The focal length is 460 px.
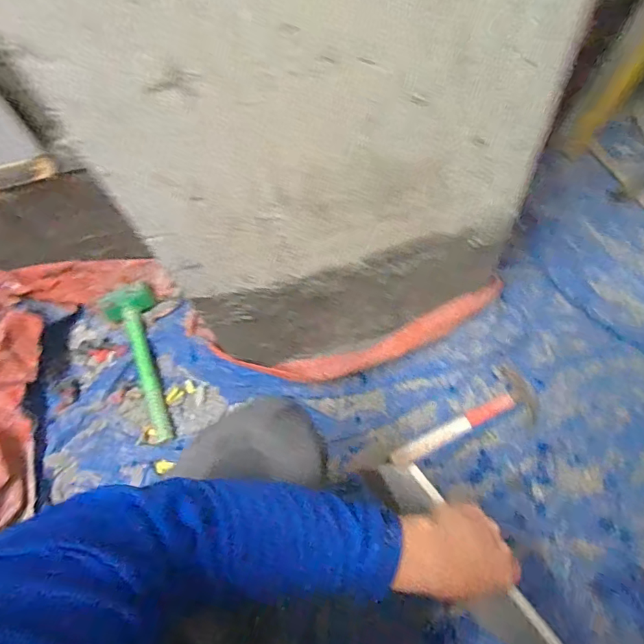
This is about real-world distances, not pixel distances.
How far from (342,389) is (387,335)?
134 millimetres

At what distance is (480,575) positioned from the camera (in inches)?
16.23

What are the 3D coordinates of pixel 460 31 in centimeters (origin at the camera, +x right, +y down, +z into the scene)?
(13.2, -27.5, 42.1)

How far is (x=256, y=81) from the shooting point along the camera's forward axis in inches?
16.44

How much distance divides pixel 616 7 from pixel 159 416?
49.40 inches

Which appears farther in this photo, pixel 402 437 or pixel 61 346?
pixel 61 346

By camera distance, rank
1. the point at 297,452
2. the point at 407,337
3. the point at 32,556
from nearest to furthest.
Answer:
the point at 32,556 → the point at 297,452 → the point at 407,337

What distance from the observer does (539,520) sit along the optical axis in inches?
30.51

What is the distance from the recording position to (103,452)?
0.917 m

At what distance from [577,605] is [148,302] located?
0.975 meters

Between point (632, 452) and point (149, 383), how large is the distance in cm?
92.5

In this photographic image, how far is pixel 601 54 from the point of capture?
3.178ft

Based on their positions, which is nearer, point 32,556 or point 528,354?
point 32,556

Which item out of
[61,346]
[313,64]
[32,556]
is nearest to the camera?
[32,556]

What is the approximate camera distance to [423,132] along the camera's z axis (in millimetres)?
510

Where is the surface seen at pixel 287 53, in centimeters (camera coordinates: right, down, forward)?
(-3.0, -23.4, 39.5)

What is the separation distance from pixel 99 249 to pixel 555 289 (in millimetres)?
992

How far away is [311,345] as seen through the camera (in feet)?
2.845

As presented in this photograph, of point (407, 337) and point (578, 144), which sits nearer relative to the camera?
point (407, 337)

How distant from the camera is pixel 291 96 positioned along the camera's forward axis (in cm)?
43.3

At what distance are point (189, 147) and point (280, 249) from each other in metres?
0.193

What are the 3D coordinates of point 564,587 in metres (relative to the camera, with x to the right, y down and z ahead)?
(0.391, 0.426, 0.731)

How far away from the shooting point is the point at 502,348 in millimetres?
908
